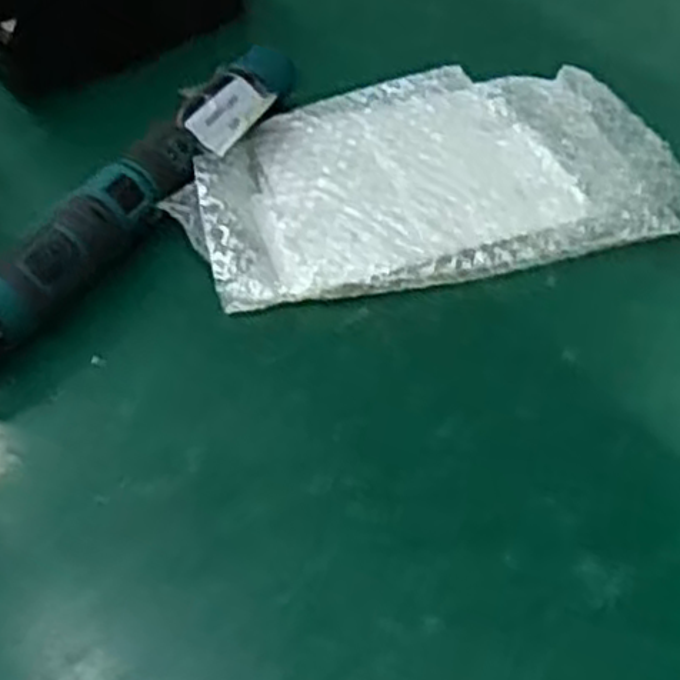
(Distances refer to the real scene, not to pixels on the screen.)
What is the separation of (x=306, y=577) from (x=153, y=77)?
1.202 ft

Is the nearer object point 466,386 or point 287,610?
point 287,610

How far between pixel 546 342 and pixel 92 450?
0.211 metres

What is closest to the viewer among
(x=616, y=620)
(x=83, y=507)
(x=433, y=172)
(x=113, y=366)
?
(x=616, y=620)

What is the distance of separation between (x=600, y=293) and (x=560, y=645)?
18.3 centimetres

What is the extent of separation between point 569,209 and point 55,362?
0.263 m

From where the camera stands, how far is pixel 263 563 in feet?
1.423

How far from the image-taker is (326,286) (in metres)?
0.517

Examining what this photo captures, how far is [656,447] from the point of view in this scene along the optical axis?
457 millimetres

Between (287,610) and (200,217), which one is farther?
(200,217)

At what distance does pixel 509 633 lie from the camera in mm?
402

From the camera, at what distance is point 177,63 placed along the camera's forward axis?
665 millimetres

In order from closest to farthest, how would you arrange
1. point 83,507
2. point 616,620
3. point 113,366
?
point 616,620 < point 83,507 < point 113,366

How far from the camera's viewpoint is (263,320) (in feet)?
1.692

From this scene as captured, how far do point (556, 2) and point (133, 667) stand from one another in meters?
0.519

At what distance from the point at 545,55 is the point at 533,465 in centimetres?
32.9

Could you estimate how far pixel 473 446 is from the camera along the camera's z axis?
464mm

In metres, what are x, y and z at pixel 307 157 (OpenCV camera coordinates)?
(-0.018, -0.099, 0.582)

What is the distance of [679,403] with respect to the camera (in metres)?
0.473

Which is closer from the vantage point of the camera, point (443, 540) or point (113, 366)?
point (443, 540)

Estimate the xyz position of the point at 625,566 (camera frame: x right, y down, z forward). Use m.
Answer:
(0.109, 0.086, 0.418)

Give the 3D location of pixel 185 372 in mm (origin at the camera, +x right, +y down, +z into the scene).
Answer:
(-72, 15, 499)

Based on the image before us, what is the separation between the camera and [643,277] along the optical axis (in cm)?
52.2
